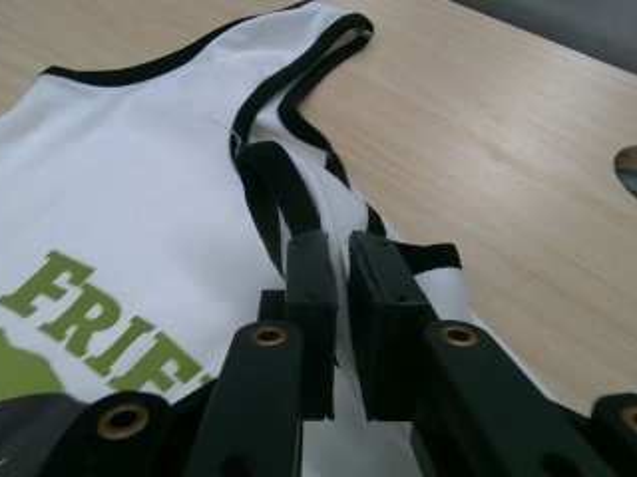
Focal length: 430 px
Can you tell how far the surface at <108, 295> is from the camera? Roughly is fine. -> 16 centimeters
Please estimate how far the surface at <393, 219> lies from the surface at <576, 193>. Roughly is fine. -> 9 centimeters
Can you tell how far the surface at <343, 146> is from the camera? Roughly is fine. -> 22 centimeters
